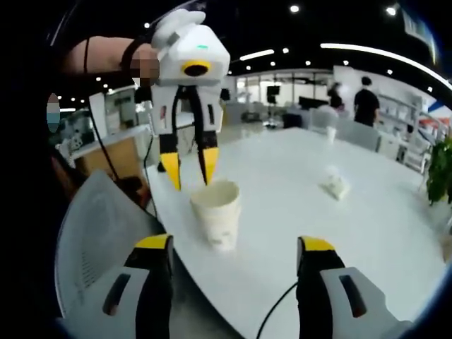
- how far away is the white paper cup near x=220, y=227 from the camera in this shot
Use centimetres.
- 20.1 cm.
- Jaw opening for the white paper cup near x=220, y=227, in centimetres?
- 6.0 cm.
